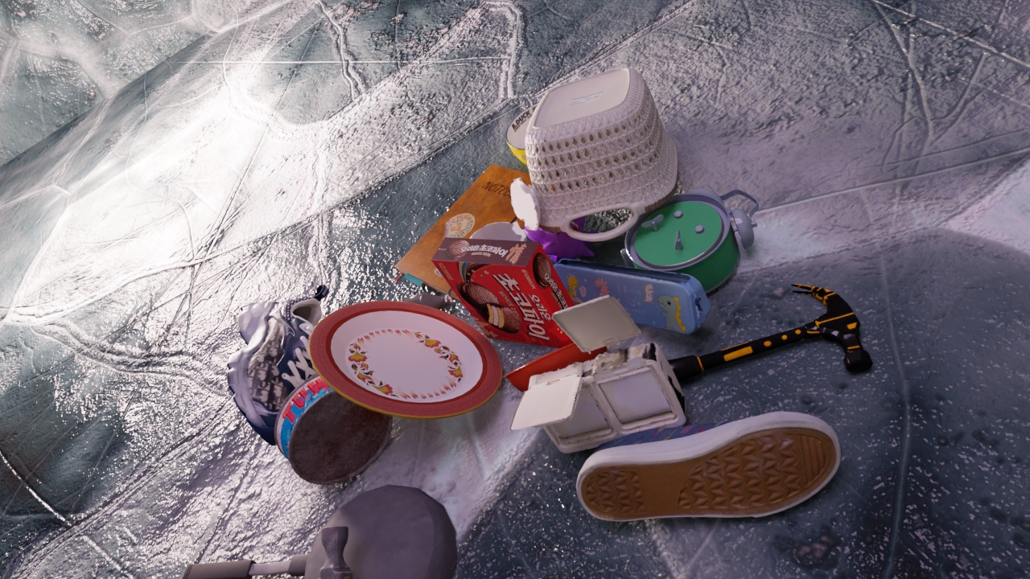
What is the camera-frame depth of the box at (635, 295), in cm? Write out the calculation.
Edges: (557, 274), (711, 306)
Actual size across the line of sight ≈ 17.9 cm
Size in the image = √((711 - 557)² + (306 - 274)²) = 157 px
Focal length ≈ 740 px
Depth = focal length · actual size / size in the image = 740 · 17.9 / 157 = 84.4 cm
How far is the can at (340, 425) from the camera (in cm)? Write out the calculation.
Edges: (280, 410), (373, 462)
Actual size across the line of sight ≈ 12.4 cm
Size in the image = √((373 - 280)² + (462 - 410)²) = 107 px
Depth = focal length · actual size / size in the image = 740 · 12.4 / 107 = 85.8 cm
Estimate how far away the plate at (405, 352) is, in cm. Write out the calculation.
Edges: (309, 340), (501, 379)
Actual size across the line of sight ≈ 23.5 cm
Size in the image = √((501 - 309)² + (379 - 340)²) = 196 px
Depth = focal length · actual size / size in the image = 740 · 23.5 / 196 = 88.7 cm
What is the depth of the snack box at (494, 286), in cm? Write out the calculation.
Edges: (443, 240), (571, 342)
Actual size across the line of sight ≈ 19.3 cm
Size in the image = √((571 - 443)² + (342 - 240)²) = 164 px
Depth = focal length · actual size / size in the image = 740 · 19.3 / 164 = 87.1 cm
